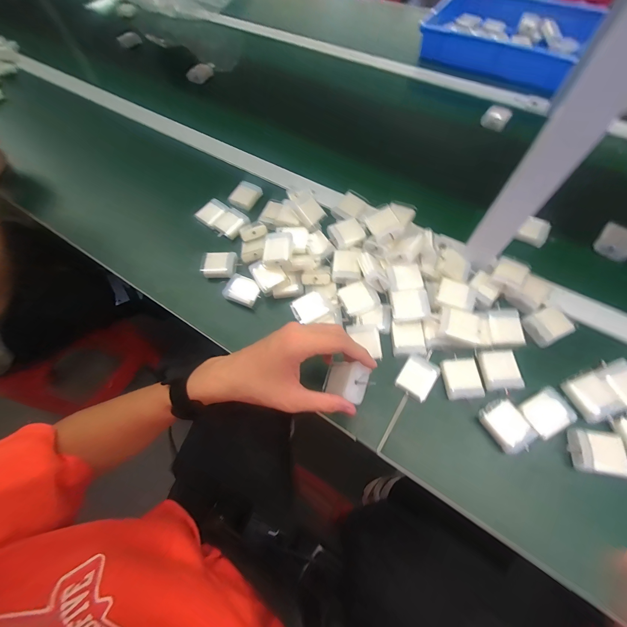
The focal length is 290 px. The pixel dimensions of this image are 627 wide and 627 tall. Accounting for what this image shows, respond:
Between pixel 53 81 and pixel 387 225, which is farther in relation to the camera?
pixel 53 81

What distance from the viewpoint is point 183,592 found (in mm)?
311

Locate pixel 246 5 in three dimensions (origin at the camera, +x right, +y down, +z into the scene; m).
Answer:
(-0.215, -0.982, 0.938)

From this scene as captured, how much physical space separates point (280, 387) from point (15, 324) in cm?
78.1

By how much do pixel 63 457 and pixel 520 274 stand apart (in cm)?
60.5

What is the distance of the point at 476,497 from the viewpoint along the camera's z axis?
1.106ft

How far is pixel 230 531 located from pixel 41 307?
708mm

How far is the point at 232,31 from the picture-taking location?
980mm

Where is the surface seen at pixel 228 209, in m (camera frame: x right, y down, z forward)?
(-0.149, -0.181, 0.512)

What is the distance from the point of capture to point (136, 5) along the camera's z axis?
912 millimetres

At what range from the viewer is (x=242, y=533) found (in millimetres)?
406

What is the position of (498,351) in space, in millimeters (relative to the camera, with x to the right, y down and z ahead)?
(240, 50, 381)

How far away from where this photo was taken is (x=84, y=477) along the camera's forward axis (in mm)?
353

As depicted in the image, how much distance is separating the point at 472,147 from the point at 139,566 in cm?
120.0

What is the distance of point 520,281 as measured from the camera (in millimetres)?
401

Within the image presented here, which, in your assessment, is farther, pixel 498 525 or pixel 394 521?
pixel 394 521

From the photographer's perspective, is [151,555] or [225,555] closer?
[151,555]

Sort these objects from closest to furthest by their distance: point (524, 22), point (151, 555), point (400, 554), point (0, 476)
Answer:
point (0, 476) → point (151, 555) → point (400, 554) → point (524, 22)

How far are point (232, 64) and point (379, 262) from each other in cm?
112.4

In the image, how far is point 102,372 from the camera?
49.31 inches

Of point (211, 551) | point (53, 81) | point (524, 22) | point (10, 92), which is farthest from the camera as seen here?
point (53, 81)

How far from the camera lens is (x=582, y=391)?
351 mm

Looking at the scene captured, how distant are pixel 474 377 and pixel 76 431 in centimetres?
46.9
